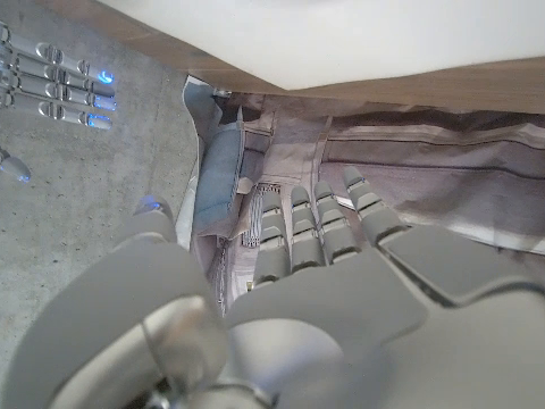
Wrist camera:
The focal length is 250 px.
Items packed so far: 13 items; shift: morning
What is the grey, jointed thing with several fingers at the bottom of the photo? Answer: It is a robot hand.
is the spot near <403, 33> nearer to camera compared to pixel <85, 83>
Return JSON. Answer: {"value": true}
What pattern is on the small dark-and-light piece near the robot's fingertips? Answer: Thin stripes
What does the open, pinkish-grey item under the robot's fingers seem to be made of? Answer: It seems to be made of fabric.
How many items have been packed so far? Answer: 13 items
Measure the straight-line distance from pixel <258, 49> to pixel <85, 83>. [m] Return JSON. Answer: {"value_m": 0.256}
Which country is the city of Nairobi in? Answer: Kenya
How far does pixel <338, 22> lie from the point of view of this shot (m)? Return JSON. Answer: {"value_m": 0.292}
